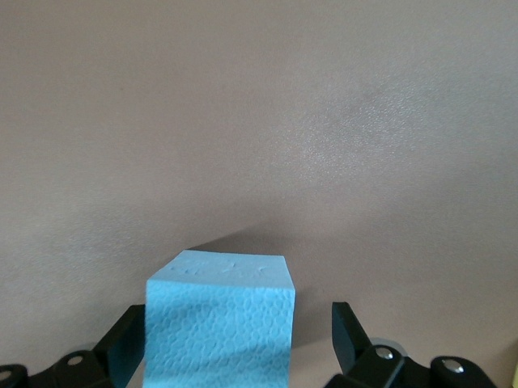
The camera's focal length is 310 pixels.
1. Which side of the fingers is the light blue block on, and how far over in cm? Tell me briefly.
About 0.5 cm to the left, I think.
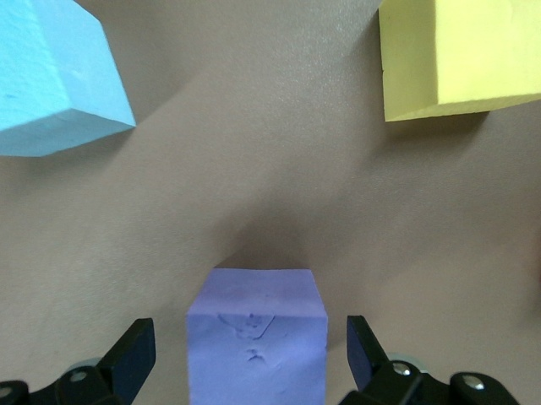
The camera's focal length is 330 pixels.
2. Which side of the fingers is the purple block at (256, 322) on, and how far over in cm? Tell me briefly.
About 0.4 cm to the right, I think.
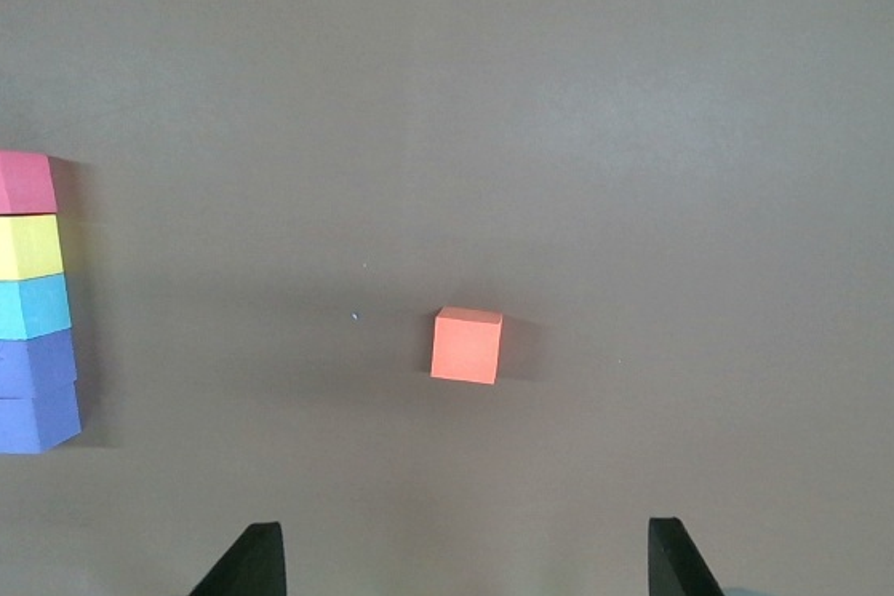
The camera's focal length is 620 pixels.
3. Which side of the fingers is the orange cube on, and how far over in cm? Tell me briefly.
About 2.5 cm to the left, I think.
